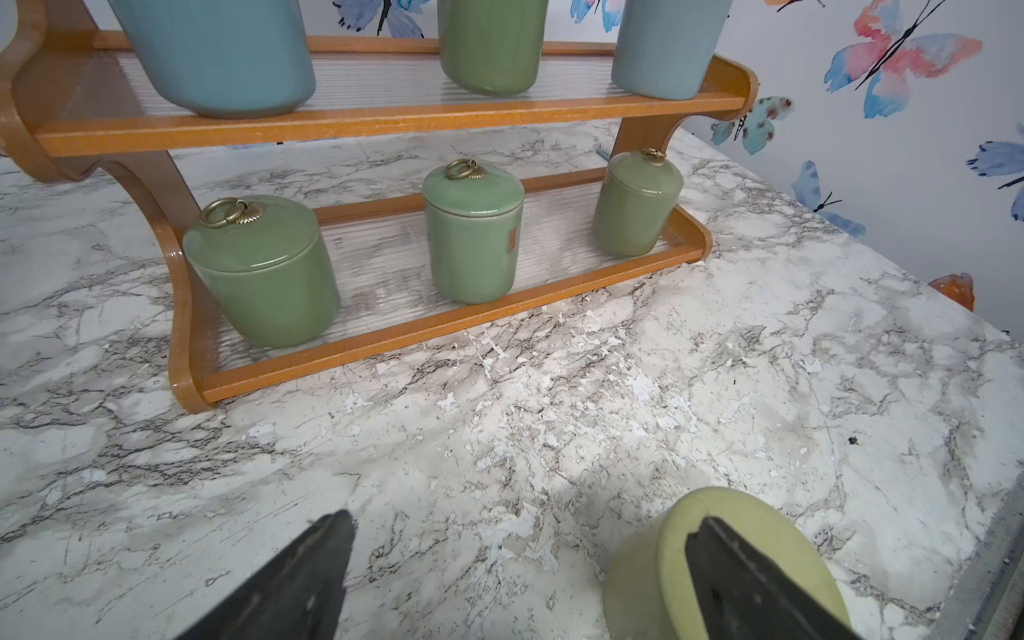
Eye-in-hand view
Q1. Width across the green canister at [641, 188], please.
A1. Width-wise, the green canister at [641, 188] comes in at 7.1 cm.

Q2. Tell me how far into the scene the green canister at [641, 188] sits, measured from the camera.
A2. Seen from the camera, the green canister at [641, 188] lies at a depth of 33.5 cm.

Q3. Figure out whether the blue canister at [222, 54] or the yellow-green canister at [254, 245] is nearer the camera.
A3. Comparing how far the yellow-green canister at [254, 245] and the blue canister at [222, 54] are from the camera, the nearer is the blue canister.

